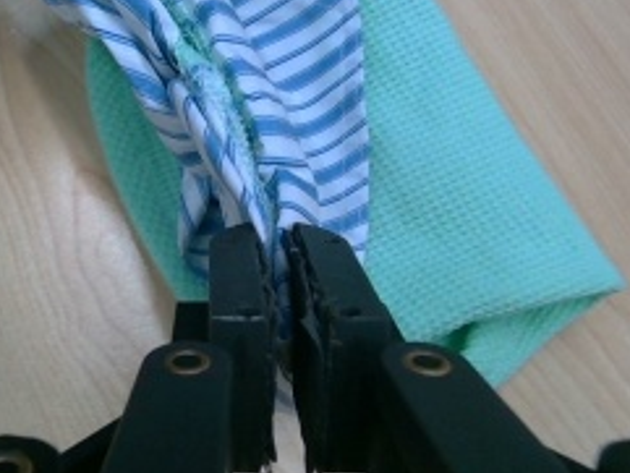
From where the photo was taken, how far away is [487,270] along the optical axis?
0.151m

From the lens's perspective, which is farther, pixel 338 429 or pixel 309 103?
pixel 309 103

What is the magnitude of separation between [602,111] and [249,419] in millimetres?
202

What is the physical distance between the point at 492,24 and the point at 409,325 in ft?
0.454

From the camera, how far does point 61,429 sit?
4.95 inches

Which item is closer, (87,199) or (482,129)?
(87,199)

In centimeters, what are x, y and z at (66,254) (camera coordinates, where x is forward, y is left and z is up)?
(14.1, 6.5, -0.5)

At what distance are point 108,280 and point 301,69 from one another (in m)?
0.082

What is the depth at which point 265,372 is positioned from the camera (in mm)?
75

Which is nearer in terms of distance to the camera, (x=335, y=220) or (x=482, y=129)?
(x=335, y=220)

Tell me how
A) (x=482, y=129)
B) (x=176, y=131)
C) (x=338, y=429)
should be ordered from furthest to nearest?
(x=482, y=129), (x=176, y=131), (x=338, y=429)

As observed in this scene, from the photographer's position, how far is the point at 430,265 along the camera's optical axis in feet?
0.500

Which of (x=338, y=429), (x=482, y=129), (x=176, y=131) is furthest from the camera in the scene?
(x=482, y=129)

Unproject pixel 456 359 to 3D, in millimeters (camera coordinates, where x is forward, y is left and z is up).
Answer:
(74, -17, -15)

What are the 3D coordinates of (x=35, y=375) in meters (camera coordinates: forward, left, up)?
(0.128, 0.067, -0.033)

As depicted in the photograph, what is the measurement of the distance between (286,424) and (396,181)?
73mm

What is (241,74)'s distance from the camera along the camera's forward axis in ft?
0.365

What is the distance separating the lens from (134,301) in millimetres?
143

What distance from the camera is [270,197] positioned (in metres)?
0.109

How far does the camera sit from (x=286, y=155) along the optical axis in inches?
4.46

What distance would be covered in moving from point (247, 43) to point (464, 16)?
0.426 ft

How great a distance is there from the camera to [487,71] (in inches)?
8.47
